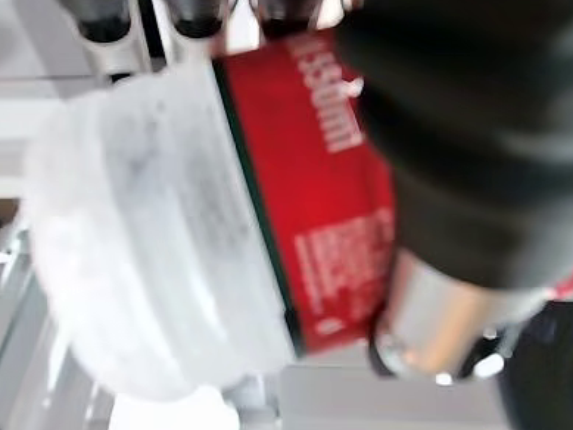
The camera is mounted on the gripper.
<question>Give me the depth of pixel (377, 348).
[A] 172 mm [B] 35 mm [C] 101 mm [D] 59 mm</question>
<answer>[C] 101 mm</answer>
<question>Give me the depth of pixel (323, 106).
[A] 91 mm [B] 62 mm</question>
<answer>[A] 91 mm</answer>
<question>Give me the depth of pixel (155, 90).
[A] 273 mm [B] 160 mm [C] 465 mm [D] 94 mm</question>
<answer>[D] 94 mm</answer>
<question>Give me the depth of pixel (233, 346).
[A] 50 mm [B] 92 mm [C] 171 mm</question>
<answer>[B] 92 mm</answer>
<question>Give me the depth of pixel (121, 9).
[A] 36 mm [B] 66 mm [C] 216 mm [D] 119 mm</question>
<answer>[D] 119 mm</answer>
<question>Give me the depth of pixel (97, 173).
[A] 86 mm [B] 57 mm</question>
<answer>[A] 86 mm</answer>
